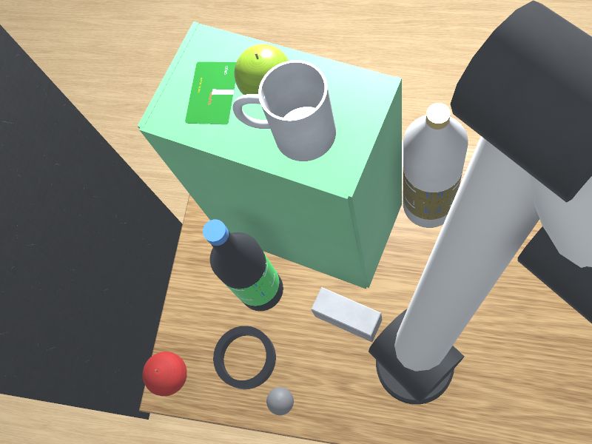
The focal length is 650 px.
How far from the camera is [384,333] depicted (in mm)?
891

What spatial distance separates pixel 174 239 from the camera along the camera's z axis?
185.3 centimetres

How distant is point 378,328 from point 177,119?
1.592 feet

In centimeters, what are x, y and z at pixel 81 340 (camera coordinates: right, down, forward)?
(-46.2, 25.5, 139.4)

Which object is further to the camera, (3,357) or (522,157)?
(3,357)

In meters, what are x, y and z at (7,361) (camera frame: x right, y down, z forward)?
(-0.511, 0.247, 1.147)

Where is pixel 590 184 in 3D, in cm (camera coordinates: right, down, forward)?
(19.4, -2.5, 42.7)

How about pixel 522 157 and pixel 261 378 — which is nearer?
pixel 522 157

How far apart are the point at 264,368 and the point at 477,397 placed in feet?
1.09

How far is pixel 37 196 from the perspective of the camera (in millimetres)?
1186

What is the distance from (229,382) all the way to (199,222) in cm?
29.6

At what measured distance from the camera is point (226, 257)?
0.88m

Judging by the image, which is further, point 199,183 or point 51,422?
point 51,422

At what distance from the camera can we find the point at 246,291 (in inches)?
38.10

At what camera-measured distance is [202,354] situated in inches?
42.63

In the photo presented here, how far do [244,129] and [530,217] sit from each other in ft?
1.22

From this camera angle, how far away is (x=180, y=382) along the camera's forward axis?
3.378 ft

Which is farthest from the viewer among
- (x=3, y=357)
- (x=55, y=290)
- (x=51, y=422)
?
(x=51, y=422)

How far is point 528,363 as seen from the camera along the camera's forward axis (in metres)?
1.00

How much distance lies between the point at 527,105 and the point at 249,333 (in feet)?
2.44

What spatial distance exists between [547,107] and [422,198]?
0.60m

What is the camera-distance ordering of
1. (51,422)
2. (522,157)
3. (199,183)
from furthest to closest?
(51,422) → (199,183) → (522,157)

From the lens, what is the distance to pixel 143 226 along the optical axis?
1.64 m
